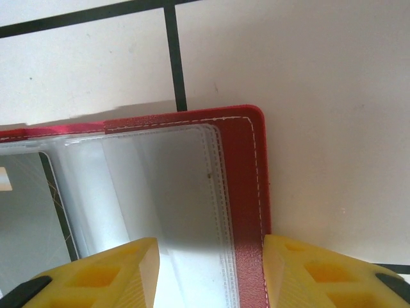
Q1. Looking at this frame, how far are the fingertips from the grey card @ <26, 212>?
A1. 8.7 cm

